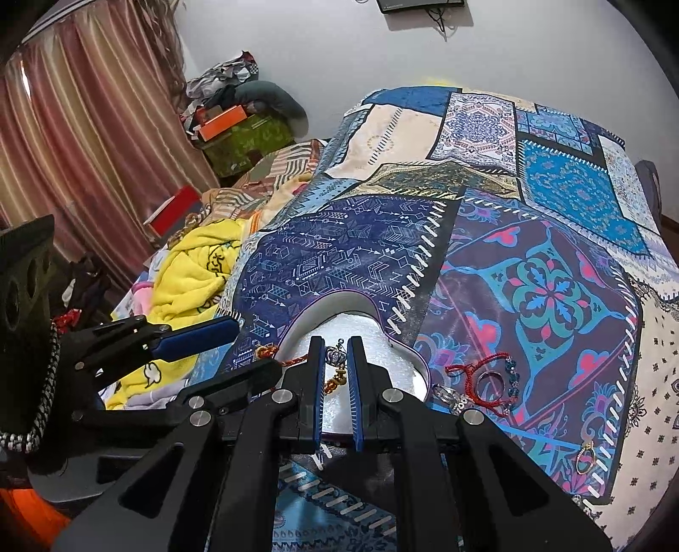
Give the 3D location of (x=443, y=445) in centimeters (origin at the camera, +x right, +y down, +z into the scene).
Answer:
(3.3, 4.9, 6.1)

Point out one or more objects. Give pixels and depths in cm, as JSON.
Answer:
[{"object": "bedspread", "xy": [530, 276], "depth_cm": 15.7}]

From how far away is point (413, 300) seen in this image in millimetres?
193

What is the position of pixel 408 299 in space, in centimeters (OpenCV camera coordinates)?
(5.9, 1.4, 19.5)

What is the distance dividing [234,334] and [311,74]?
163.1 cm

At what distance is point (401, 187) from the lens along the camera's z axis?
28.0cm

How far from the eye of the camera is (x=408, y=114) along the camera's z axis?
0.492 metres

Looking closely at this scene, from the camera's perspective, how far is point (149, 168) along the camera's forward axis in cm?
132.4

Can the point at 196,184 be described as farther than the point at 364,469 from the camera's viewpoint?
Yes

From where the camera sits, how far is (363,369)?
0.303 feet

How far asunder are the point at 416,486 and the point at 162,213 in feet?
4.118

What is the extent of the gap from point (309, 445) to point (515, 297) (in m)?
0.167

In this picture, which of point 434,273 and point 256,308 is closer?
point 434,273

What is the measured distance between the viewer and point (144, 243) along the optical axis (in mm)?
1388

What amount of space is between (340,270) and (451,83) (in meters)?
1.304

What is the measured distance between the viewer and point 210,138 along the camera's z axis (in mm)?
1240

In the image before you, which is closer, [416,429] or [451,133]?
[416,429]

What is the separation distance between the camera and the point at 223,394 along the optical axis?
10.2 cm
